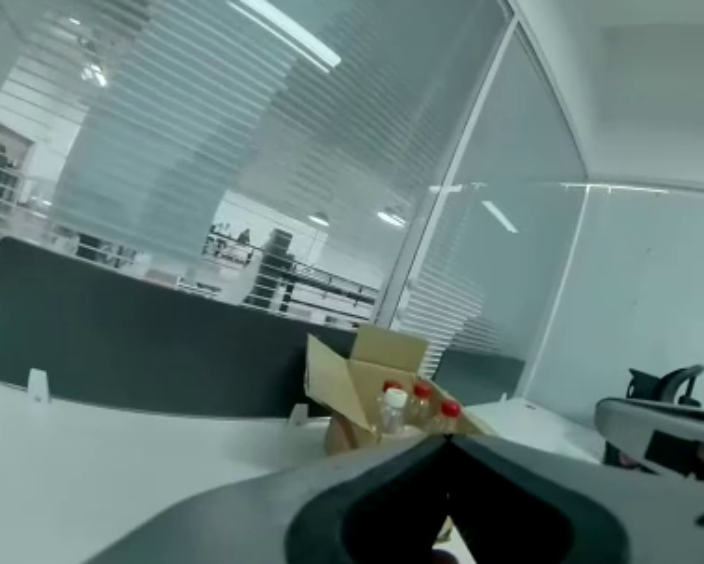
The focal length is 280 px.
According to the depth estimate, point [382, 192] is 29 inches from the camera.
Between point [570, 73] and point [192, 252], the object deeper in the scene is point [570, 73].
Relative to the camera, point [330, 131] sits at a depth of 25 inches.
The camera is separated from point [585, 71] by 46 inches.
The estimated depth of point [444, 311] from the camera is 36 inches.
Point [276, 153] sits 24 inches from the camera.
